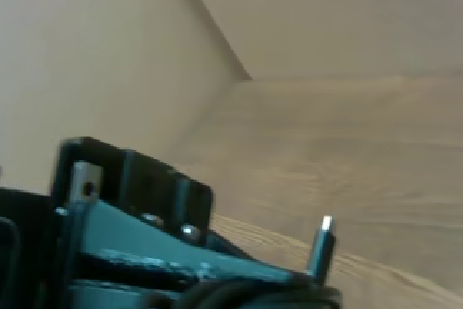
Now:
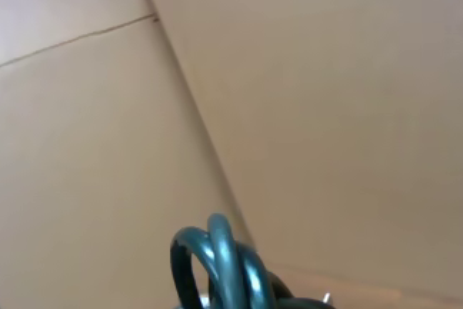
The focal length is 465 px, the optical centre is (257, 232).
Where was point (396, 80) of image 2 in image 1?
out of view
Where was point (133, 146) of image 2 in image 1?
out of view
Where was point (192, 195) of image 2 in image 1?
[160, 14]
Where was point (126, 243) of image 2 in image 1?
[100, 82]
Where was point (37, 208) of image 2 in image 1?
out of view
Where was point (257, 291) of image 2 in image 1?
moved
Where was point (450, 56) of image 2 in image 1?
out of view
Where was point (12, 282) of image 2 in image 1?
out of view
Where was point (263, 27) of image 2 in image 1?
out of view
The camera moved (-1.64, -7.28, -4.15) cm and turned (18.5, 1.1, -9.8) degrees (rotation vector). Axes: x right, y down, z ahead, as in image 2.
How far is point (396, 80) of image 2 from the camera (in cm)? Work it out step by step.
In image 1: out of view, so can't triangulate
Depth ≈ 68.9 cm
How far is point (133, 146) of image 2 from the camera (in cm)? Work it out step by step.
In image 1: out of view, so can't triangulate
Depth ≈ 106.6 cm
